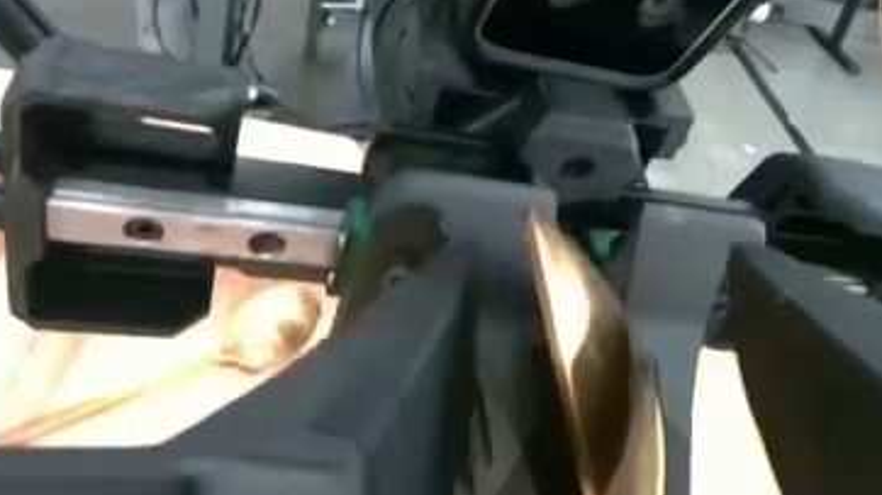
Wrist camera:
1. How far laterally do the gripper fingers have to travel to be aligned with the gold spoon at (271, 325)?
Centering the tool tip on the gold spoon at (271, 325) calls for a sideways translation of 6.4 inches to the left.
2. how far forward along the gripper's pointing direction is the gold spoon at (271, 325) relative to the finger tips
The gripper's remaining advance to be level with the gold spoon at (271, 325) is 10.9 inches.
3. up or down, tool frame, gripper line to the gold spoon at (271, 325), how far
In the eye-in-hand camera, the up/down gap between the gripper's aim and the gold spoon at (271, 325) is 7.5 inches down.
